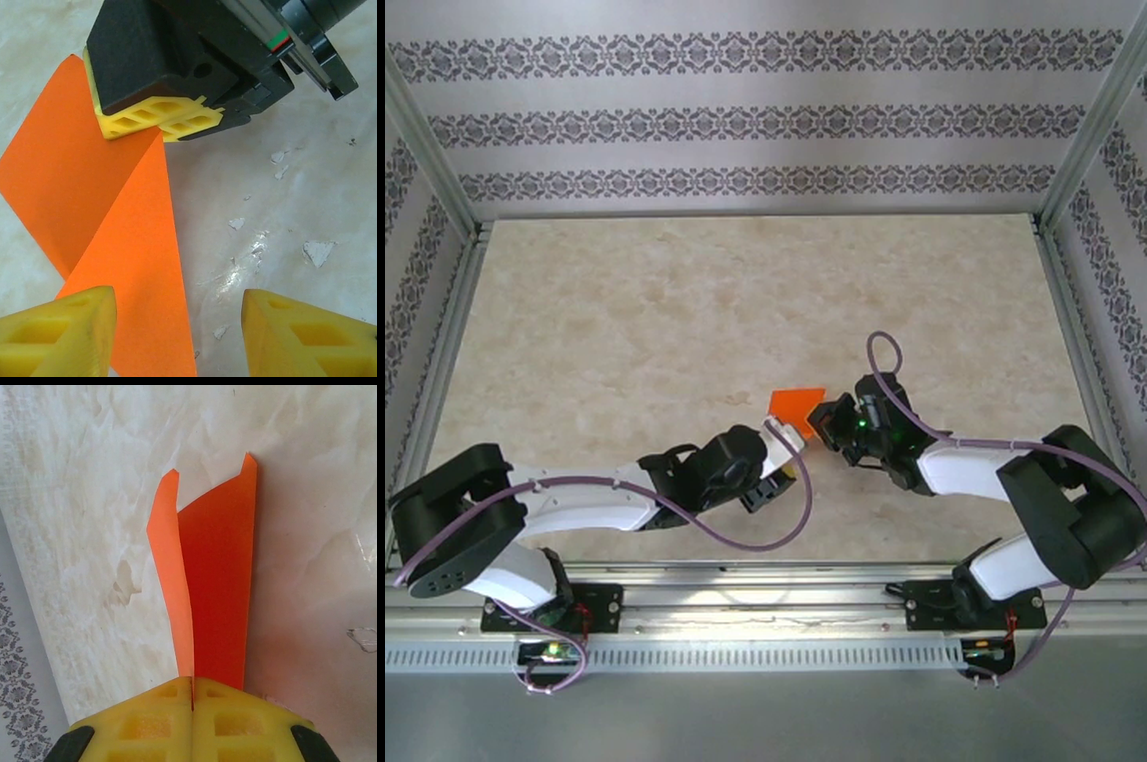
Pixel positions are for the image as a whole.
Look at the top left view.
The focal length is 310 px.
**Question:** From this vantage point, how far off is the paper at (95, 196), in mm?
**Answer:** 145 mm

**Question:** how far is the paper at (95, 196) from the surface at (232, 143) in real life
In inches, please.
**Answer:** 3.5 in

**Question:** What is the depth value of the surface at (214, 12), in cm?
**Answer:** 7.2 cm

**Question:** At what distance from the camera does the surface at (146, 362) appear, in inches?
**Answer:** 5.1 in

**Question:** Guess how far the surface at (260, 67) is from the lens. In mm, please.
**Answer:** 93 mm

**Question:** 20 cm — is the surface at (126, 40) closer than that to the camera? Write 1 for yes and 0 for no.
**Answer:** 1

